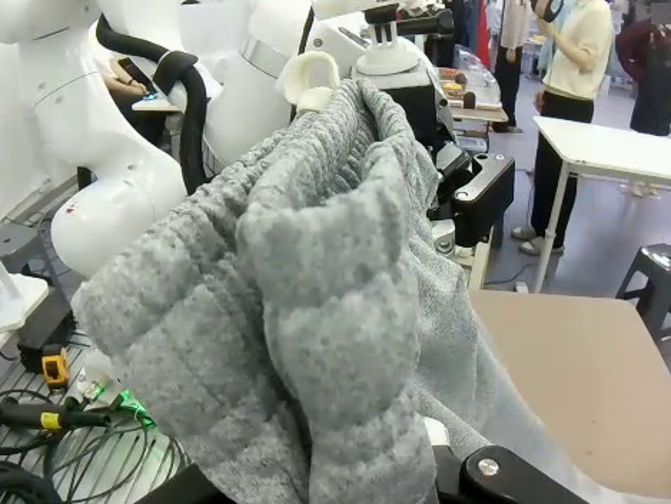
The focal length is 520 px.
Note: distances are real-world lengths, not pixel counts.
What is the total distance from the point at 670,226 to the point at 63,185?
4438mm

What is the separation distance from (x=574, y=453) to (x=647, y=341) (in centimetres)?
31.9

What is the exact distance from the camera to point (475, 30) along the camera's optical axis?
12.289 feet

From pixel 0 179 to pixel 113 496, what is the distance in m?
2.792

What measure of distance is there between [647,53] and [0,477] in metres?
4.233

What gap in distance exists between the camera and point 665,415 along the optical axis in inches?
23.99

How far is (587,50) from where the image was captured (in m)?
2.162

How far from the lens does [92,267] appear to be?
63.2cm

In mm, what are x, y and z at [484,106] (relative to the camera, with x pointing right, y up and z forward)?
(665, 654, 2201)

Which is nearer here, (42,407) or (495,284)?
(42,407)

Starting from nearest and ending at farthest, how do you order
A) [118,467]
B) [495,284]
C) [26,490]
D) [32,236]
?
[26,490], [118,467], [32,236], [495,284]

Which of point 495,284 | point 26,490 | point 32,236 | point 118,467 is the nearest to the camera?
point 26,490

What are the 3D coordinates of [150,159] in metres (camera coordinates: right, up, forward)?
(-0.271, 0.133, 0.718)

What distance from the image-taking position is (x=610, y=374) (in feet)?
2.288

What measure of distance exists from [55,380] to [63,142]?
424 mm

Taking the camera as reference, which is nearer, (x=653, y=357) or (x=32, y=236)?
(x=653, y=357)

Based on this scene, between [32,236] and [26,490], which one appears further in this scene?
[32,236]

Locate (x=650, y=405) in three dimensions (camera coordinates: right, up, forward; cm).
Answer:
(45.5, -22.7, 63.3)

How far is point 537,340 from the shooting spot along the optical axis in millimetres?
779

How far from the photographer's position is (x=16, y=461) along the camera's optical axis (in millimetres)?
668

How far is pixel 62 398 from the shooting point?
0.803 metres

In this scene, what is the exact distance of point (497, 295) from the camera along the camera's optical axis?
2.933 feet

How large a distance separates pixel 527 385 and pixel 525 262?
87.96 inches
